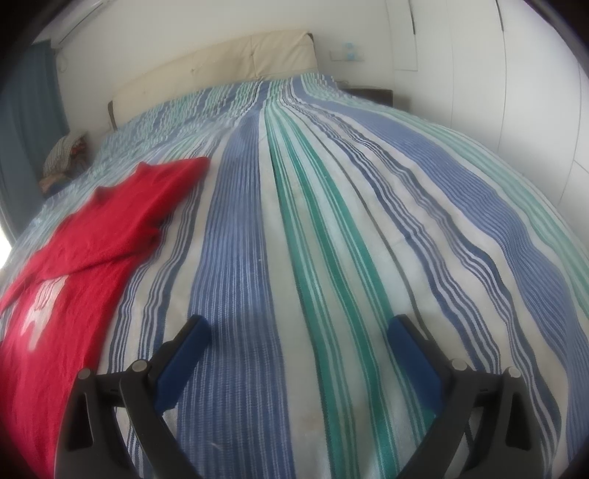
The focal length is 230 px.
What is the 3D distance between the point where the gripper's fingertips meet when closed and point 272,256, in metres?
0.040

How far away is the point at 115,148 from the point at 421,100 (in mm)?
2035

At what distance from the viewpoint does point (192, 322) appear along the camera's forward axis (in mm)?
94

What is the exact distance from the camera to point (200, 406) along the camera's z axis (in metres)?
0.079

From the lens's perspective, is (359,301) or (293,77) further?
(293,77)

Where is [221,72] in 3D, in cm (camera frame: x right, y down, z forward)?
(-50.0, -119.0, 107.4)

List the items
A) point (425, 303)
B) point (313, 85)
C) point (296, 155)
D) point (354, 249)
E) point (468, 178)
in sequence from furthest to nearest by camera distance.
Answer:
1. point (313, 85)
2. point (296, 155)
3. point (468, 178)
4. point (354, 249)
5. point (425, 303)

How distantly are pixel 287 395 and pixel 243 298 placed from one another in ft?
0.192

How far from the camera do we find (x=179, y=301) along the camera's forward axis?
125 millimetres

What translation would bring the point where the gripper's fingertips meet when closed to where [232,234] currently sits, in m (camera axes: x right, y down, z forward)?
(-0.049, -0.051, 0.034)

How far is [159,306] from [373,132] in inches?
11.85

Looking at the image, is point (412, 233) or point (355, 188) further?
point (355, 188)

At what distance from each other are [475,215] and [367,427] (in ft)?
0.517

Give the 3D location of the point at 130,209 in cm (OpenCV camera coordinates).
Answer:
(-20.3, -5.4, 21.9)

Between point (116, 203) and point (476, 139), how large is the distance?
4.362 feet

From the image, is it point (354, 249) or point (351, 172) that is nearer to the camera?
point (354, 249)

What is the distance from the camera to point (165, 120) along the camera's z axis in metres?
1.027

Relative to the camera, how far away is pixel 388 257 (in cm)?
12.5

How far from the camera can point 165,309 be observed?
121mm

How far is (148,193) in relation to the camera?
23.0cm

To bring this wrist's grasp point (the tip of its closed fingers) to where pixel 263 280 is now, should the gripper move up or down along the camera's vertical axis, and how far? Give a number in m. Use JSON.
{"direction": "up", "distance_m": 0.021}

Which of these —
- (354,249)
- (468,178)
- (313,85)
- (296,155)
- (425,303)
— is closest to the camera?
(425,303)

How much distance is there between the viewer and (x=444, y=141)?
21.3cm

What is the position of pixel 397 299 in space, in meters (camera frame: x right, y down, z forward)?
(0.051, 0.023, 0.106)

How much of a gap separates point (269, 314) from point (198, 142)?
403 millimetres

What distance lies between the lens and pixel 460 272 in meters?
0.106

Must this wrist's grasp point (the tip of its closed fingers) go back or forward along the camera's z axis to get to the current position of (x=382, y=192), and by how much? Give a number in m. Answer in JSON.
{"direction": "forward", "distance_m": 0.038}
